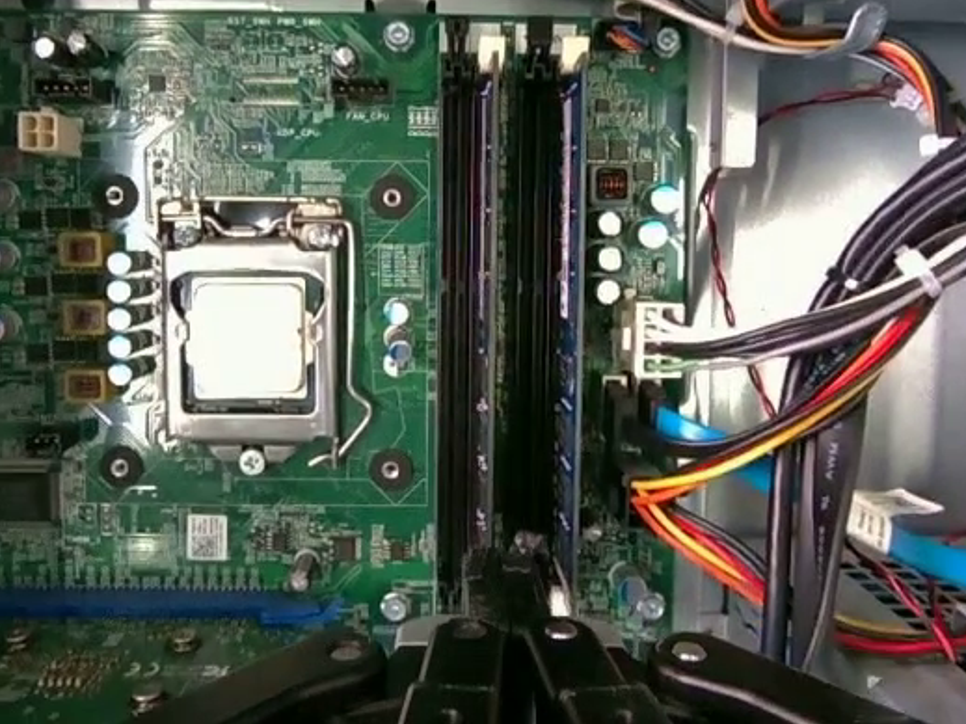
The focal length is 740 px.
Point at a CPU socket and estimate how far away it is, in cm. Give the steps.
Location: (254, 291)
Edges: (251, 200), (251, 445)
Size in the image = 445 − 200 = 245 px
Physical size ≈ 6.6 cm
Depth = focal length × physical size / size in the image = 740 × 6.6 / 245 = 19.9 cm
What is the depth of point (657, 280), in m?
0.199
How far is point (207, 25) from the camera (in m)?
0.197
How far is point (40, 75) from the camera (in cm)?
19.6
